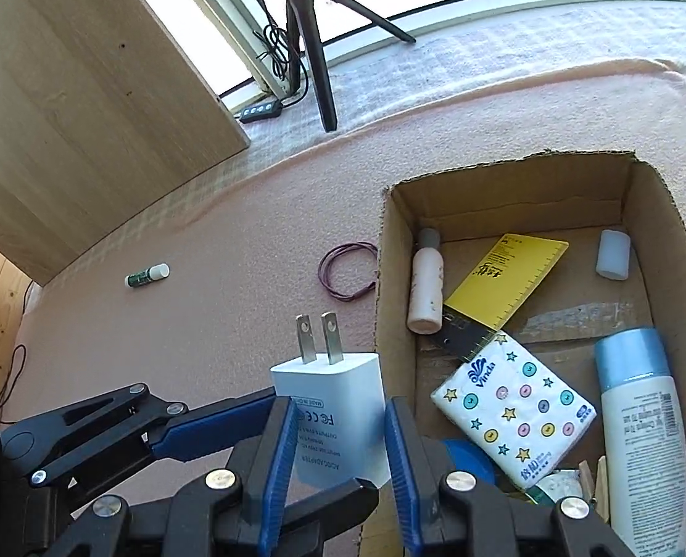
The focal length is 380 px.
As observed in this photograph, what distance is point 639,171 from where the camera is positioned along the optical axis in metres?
0.169

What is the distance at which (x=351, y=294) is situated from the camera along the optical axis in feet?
0.921

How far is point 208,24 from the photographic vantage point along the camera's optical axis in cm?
41.7

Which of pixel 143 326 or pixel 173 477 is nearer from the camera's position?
pixel 173 477

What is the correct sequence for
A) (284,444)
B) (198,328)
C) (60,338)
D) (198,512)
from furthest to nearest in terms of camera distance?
(60,338), (198,328), (284,444), (198,512)

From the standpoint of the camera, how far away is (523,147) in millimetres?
280

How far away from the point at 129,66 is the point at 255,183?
22.1cm

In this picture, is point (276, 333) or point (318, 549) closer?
point (318, 549)

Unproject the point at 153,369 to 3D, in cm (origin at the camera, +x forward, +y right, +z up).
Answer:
(33.7, -18.7, -8.7)

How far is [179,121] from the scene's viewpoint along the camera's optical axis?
0.413 meters

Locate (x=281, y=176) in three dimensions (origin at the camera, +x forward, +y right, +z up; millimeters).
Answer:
(388, -64, 108)

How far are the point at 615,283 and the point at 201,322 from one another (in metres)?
0.336

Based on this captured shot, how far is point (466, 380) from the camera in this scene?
0.605 feet

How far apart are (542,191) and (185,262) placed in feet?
1.137

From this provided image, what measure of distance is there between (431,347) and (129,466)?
17.9 cm

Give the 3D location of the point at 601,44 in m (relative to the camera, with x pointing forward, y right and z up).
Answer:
(0.309, 0.303, 0.286)

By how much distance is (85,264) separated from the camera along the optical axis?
534 mm

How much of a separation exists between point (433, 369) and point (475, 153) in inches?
7.35

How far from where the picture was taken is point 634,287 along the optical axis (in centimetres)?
18.7

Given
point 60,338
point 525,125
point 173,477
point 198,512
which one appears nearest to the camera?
point 198,512

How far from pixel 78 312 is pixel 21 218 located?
22.1 centimetres

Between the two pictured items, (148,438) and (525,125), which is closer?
(148,438)

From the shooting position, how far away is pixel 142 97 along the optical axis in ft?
1.243
